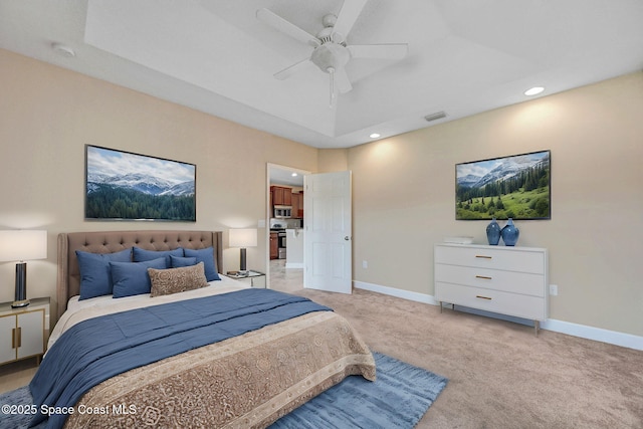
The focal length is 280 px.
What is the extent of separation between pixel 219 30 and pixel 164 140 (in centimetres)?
143

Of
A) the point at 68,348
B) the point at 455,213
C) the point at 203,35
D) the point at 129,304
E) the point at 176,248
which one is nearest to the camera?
the point at 68,348

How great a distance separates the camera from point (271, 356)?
63.5 inches

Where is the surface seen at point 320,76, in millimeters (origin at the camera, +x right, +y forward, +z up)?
(-6, 3561, 1770)

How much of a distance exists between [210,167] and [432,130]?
327 cm

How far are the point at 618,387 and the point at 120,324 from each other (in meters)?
3.53

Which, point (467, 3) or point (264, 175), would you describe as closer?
point (467, 3)

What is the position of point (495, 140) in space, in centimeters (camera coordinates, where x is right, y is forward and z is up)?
(225, 357, 96)

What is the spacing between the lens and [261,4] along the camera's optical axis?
7.89 feet

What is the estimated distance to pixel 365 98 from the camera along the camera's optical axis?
12.5 ft

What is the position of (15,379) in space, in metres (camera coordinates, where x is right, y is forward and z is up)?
(-2.33, 2.11, -1.26)

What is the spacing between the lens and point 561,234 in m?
3.07

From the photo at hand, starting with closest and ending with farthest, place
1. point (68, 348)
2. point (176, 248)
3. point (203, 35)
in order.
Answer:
point (68, 348)
point (203, 35)
point (176, 248)

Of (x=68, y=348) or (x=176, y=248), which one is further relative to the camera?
(x=176, y=248)

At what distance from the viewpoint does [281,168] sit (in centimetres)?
470

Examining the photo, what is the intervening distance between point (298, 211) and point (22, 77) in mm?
7453

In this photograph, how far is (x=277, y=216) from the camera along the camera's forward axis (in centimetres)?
904

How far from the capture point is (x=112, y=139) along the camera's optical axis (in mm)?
2926

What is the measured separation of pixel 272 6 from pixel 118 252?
2758 mm

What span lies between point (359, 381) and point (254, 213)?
9.48 ft

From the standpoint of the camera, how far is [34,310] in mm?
2211

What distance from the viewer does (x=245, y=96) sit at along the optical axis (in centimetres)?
329
